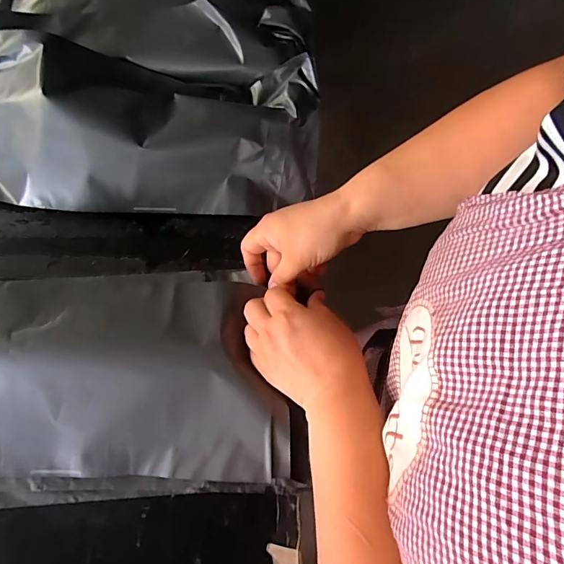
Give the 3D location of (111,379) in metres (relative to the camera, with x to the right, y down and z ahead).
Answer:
(-0.160, 0.091, 0.370)

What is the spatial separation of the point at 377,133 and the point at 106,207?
107.8 centimetres

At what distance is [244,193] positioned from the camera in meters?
0.482

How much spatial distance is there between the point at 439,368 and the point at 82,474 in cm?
34.6

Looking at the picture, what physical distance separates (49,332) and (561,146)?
42.3 centimetres

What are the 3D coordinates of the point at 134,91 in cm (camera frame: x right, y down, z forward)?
(-17.5, -22.6, 46.6)

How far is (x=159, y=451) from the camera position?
0.379 metres

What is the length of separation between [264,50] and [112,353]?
1.249 ft

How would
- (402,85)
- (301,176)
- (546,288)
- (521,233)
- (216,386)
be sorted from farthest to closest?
(402,85)
(301,176)
(216,386)
(521,233)
(546,288)

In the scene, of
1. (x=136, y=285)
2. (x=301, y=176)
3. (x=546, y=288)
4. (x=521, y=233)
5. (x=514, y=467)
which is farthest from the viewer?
(x=301, y=176)

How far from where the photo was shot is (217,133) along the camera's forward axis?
453 mm

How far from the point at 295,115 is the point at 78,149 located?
0.251 metres

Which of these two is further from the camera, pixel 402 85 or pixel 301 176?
pixel 402 85

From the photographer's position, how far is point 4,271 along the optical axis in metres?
0.472

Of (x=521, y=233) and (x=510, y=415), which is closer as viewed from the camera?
(x=510, y=415)

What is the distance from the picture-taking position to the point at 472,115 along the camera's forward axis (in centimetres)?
34.5

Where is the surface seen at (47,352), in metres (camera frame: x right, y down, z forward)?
(-0.224, 0.067, 0.375)

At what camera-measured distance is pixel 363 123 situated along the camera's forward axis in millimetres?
1307

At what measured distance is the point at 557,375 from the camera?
17.1cm

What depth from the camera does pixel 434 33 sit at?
4.739 ft

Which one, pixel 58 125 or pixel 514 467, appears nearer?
pixel 514 467

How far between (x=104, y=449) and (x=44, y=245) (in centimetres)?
26.1

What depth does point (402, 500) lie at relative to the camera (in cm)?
22.3
